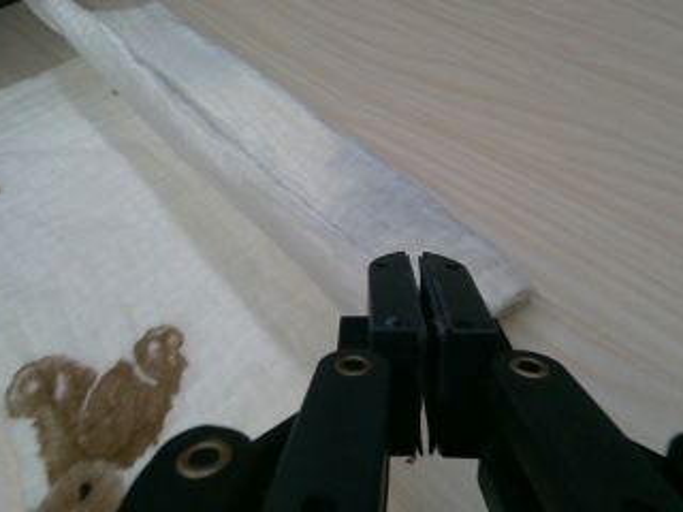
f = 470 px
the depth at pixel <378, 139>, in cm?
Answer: 22.8 cm
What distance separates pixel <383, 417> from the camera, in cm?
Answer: 6.0 cm
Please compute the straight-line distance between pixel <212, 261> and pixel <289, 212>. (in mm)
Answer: 38 mm
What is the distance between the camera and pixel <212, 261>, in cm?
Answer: 19.6 cm
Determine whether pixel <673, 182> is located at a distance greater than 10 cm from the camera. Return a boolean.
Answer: true
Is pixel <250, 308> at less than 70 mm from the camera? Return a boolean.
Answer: false
